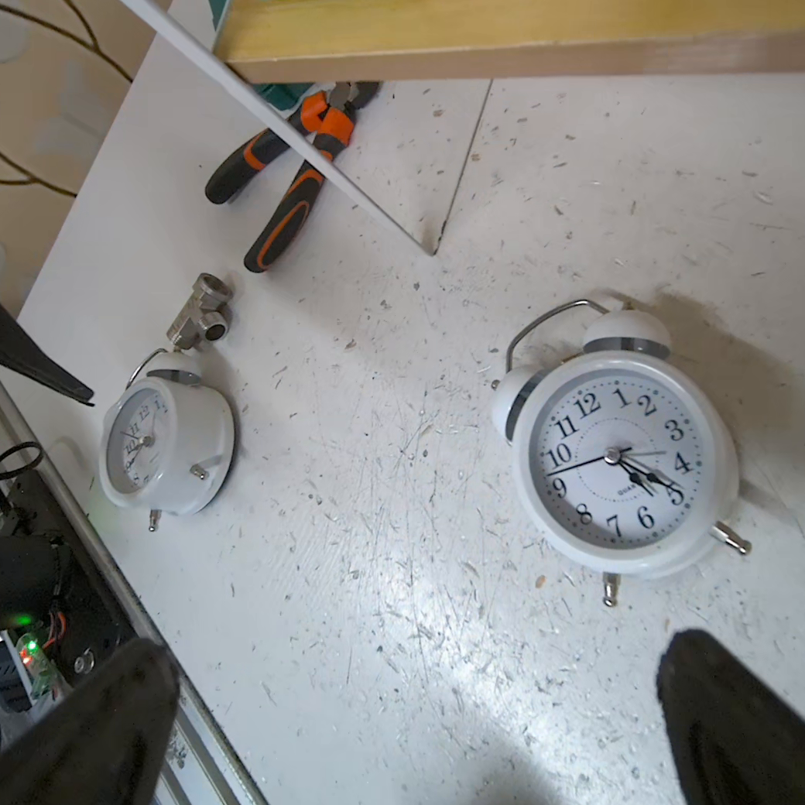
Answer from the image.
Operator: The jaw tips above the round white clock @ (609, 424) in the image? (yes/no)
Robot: No.
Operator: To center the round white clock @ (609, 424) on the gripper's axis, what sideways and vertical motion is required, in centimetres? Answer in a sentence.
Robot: To line the gripper up with the round white clock @ (609, 424) in its own frame, it should move 8.0 centimetres to the right and 2.3 centimetres down.
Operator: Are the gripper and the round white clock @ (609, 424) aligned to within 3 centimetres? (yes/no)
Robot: no
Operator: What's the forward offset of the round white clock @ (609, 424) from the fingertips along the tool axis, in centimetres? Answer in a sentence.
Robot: Along the tool axis, the round white clock @ (609, 424) sits beyond the tool tip by 11.8 centimetres.
